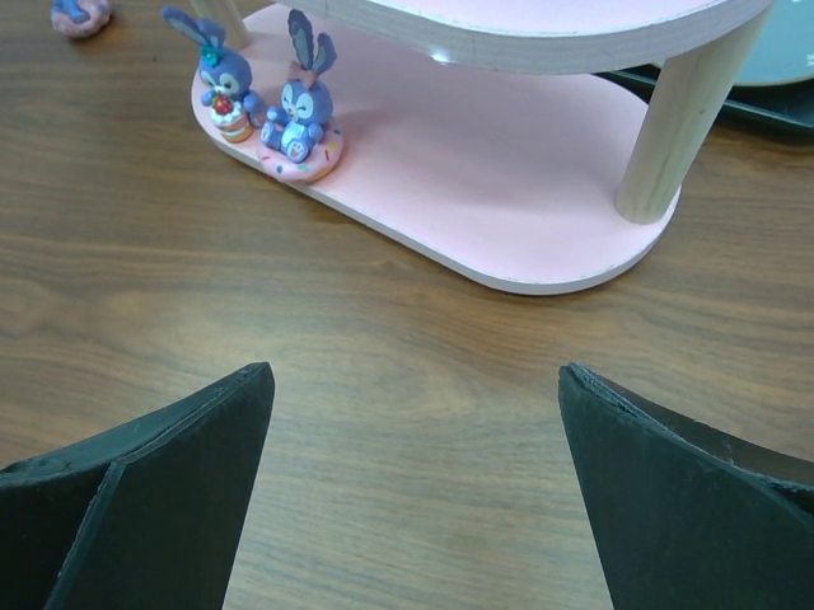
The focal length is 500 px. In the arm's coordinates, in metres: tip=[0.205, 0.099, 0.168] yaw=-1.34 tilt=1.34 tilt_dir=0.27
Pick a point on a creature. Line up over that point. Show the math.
Creature: pixel (295, 127)
Where the gripper would land: (455, 463)
Error right in the image ≈ -0.096 m
Error up in the image ≈ 0.209 m
Image right, in the arm's axes = (cos(yaw), sin(yaw)) = (cos(-1.34), sin(-1.34)) = (0.229, -0.973)
Image up, in the arm's axes = (-sin(yaw), cos(yaw)) = (0.973, 0.229)
Move = error right · image right + error up · image up = -0.096 · (0.229, -0.973) + 0.209 · (0.973, 0.229) = (0.181, 0.141) m
Target = tip + move = (0.205, 0.099) + (0.181, 0.141) = (0.386, 0.240) m
Distance to move = √(0.181² + 0.141²) = 0.229 m
Lined up to begin with (within 0.02 m)? 0.229 ≥ 0.02, so no
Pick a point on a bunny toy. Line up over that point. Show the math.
Bunny toy: pixel (224, 70)
Where the gripper would land: (455, 463)
Error right in the image ≈ -0.143 m
Error up in the image ≈ 0.249 m
Image right, in the arm's axes = (cos(yaw), sin(yaw)) = (cos(-1.34), sin(-1.34)) = (0.229, -0.973)
Image up, in the arm's axes = (-sin(yaw), cos(yaw)) = (0.973, 0.229)
Move = error right · image right + error up · image up = -0.143 · (0.229, -0.973) + 0.249 · (0.973, 0.229) = (0.210, 0.196) m
Target = tip + move = (0.205, 0.099) + (0.210, 0.196) = (0.415, 0.295) m
Distance to move = √(0.210² + 0.196²) = 0.287 m
Lined up to begin with (within 0.02 m)? 0.287 ≥ 0.02, so no
